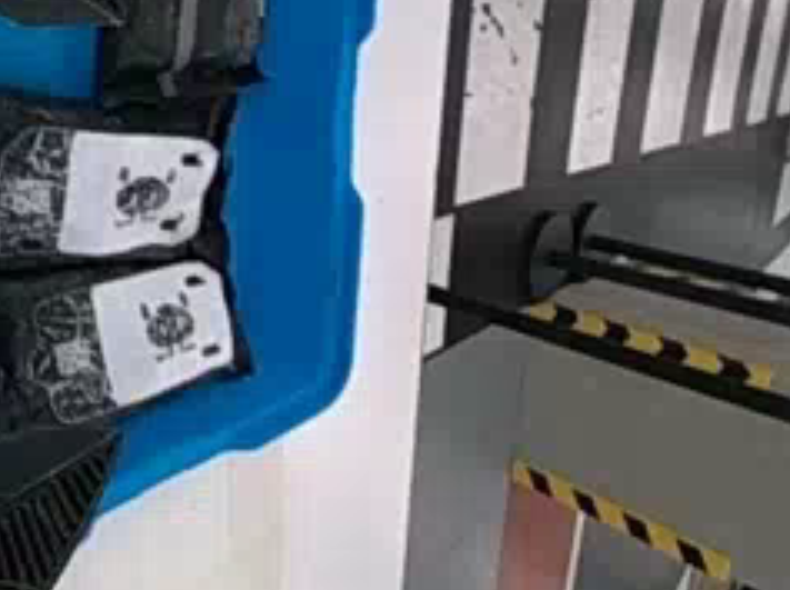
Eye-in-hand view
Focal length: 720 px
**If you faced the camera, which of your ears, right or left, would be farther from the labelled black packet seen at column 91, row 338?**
left

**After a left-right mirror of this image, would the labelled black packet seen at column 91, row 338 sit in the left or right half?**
right

